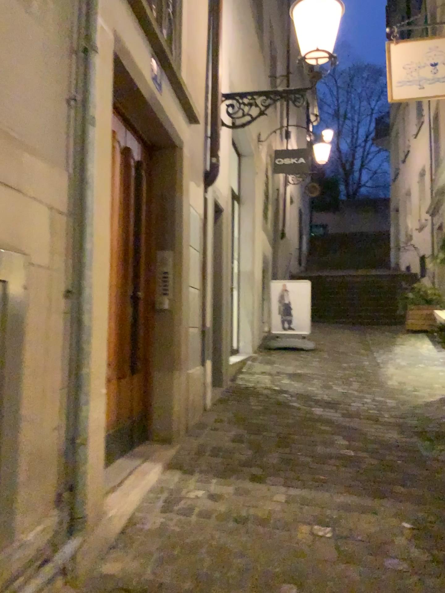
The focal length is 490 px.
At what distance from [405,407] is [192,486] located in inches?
100

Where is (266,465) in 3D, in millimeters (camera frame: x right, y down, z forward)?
(281, 1099, 3092)

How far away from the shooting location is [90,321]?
1.94m

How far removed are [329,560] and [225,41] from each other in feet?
14.1

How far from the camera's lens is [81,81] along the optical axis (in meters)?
1.92

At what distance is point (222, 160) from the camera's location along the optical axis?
4.82 meters

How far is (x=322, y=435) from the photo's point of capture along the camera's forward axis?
370cm

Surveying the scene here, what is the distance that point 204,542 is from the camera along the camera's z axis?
7.22 ft

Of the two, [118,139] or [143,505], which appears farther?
[118,139]

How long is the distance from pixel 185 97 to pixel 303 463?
8.95ft

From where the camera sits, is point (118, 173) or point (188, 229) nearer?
point (118, 173)

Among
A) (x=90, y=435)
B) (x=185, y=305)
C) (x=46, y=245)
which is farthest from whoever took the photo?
(x=185, y=305)

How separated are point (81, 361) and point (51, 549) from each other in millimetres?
637

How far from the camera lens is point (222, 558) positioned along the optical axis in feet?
6.83

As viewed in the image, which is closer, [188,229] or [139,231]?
[139,231]

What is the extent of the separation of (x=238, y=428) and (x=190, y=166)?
206cm

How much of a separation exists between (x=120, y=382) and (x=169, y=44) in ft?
7.71

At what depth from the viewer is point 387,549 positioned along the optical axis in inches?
86.7

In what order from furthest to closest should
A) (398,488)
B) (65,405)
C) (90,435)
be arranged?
(398,488) > (90,435) > (65,405)

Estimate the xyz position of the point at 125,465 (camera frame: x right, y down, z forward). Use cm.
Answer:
(-54, 99, 278)

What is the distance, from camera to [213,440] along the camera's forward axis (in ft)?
11.6

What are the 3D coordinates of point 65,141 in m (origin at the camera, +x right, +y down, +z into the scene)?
(-0.57, -0.55, 1.81)

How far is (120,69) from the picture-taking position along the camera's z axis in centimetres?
259
